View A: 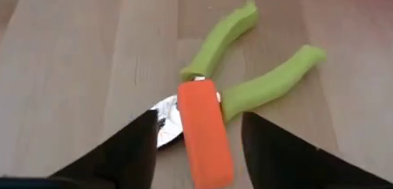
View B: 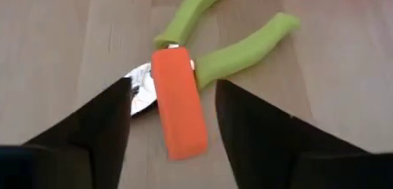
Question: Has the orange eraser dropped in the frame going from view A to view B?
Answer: No.

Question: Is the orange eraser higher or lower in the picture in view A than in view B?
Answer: Lower.

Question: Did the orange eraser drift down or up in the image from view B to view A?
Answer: Down.

